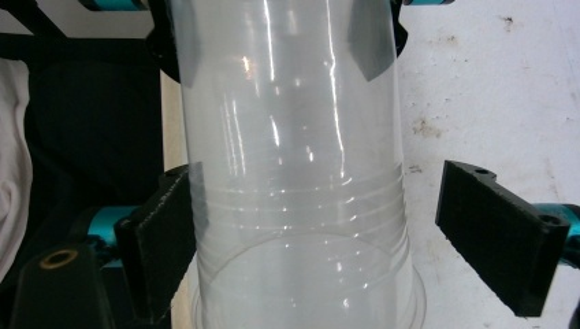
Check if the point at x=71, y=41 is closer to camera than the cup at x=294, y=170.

nope

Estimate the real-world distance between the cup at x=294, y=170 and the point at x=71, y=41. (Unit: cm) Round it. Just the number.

54

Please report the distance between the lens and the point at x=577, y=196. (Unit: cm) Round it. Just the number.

21

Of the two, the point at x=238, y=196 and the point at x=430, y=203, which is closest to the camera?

point at x=238, y=196

